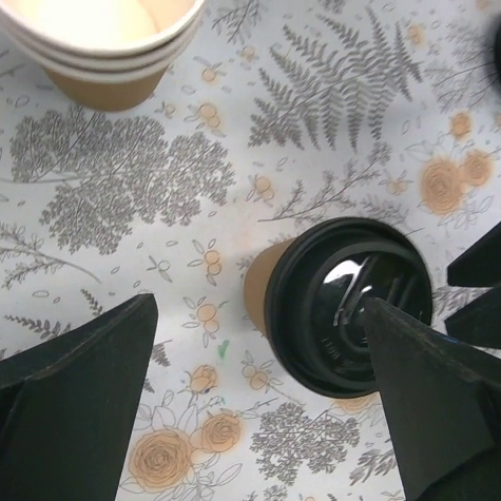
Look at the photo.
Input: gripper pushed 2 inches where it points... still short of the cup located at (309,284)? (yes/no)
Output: No.
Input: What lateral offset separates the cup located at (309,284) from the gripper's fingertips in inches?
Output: Right by 0.9 inches.
